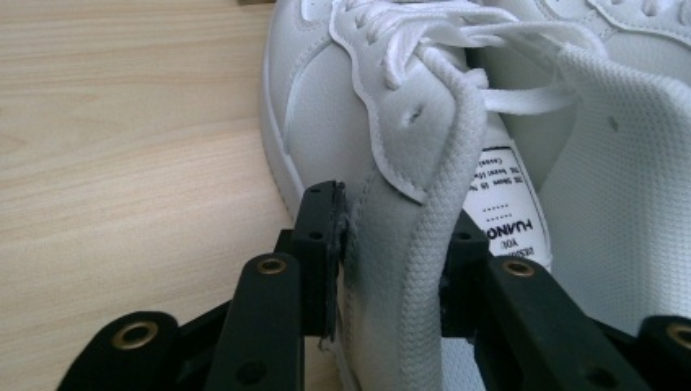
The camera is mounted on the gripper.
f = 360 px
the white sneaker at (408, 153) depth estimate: 83 millimetres
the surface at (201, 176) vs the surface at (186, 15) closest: The surface at (201, 176)
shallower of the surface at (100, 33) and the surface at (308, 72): The surface at (308, 72)
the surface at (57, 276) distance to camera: 138 millimetres
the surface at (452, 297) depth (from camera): 78 millimetres
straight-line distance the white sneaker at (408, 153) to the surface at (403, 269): 27 millimetres
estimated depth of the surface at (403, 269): 76 millimetres
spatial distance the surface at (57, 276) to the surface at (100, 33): 137 millimetres
